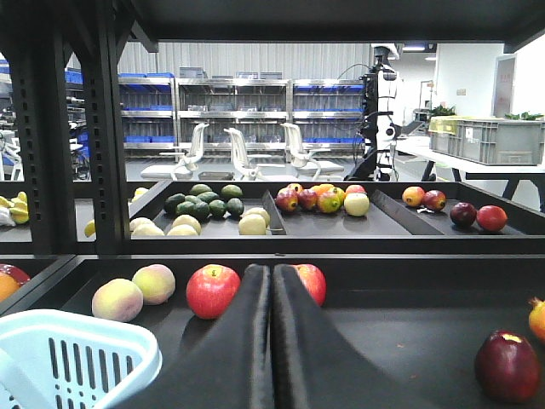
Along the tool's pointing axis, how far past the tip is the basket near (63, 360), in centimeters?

23.0 centimeters

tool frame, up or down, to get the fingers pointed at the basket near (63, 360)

down

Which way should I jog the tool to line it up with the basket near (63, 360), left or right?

left

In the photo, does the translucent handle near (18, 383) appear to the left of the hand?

yes

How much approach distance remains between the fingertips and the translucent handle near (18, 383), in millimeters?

224 millimeters

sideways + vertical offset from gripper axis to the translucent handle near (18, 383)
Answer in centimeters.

left by 24.5 centimeters, down by 25.6 centimeters

